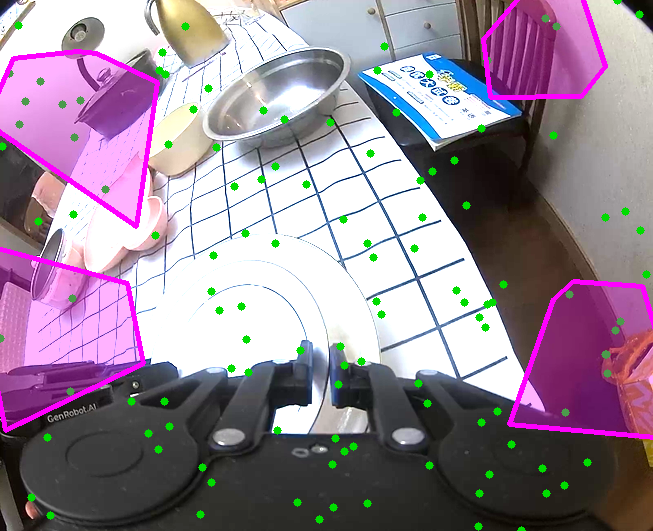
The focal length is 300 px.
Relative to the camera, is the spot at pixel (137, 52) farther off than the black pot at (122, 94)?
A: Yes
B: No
A: Yes
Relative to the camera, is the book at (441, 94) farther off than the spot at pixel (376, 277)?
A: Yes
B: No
A: Yes
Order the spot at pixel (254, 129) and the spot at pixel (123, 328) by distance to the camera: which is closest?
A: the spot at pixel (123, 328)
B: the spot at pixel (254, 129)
A: the spot at pixel (123, 328)
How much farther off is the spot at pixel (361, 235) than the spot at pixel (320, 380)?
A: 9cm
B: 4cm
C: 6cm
A: 9cm
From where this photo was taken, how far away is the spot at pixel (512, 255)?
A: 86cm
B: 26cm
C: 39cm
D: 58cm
A: 86cm
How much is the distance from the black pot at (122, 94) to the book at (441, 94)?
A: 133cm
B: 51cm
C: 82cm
C: 82cm
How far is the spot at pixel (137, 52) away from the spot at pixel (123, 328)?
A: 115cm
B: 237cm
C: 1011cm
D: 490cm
A: 115cm
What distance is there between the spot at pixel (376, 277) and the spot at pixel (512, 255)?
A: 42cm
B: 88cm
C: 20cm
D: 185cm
B: 88cm
